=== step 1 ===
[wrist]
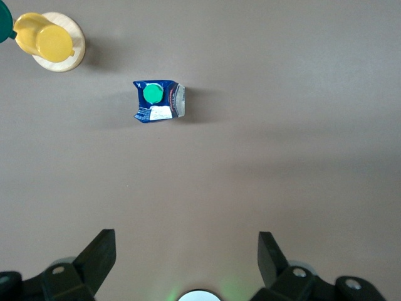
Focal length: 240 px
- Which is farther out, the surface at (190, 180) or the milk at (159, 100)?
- The surface at (190, 180)
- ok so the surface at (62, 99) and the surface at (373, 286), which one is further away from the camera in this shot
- The surface at (62, 99)
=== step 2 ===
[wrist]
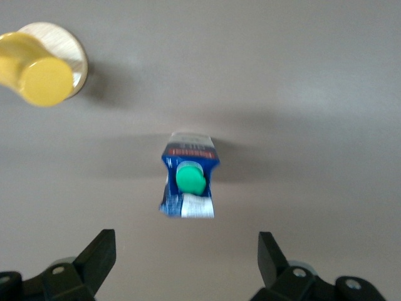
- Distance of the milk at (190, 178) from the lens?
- 28.0 centimetres
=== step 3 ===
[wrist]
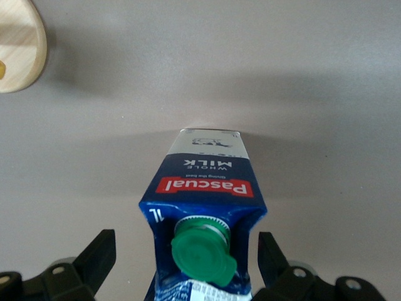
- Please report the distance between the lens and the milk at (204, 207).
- 13.2 centimetres
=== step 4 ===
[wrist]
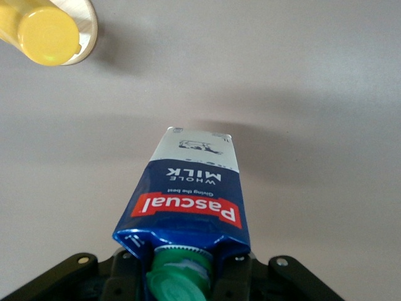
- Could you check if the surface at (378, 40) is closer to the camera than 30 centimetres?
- No
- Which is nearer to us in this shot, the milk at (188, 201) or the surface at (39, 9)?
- The milk at (188, 201)
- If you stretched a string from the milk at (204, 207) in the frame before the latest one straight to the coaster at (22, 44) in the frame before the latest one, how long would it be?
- 29.6 centimetres
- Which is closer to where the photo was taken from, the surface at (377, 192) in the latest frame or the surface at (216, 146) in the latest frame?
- The surface at (216, 146) in the latest frame
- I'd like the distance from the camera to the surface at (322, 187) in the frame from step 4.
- 47.5 centimetres
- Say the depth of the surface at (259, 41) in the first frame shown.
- 57.3 centimetres
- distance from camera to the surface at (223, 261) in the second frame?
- 53.5 centimetres
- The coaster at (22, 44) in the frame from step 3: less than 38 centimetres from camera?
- Yes
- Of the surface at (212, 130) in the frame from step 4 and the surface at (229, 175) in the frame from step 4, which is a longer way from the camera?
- The surface at (212, 130) in the frame from step 4
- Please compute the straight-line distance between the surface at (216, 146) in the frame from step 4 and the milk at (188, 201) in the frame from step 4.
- 8.4 centimetres
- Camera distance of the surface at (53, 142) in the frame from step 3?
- 32.4 centimetres
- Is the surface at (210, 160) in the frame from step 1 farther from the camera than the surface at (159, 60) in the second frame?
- Yes
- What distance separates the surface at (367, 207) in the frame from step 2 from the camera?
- 52.2 centimetres
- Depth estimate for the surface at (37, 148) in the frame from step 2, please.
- 46.3 centimetres
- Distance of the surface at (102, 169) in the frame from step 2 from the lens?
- 47.8 centimetres
